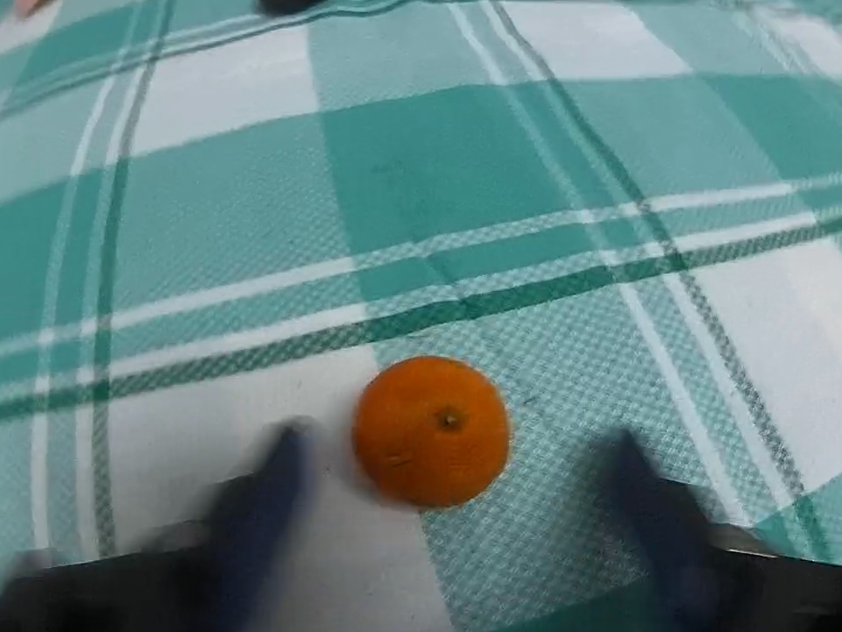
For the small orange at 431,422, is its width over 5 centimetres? no
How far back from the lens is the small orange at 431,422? Looks like 10.3 centimetres.
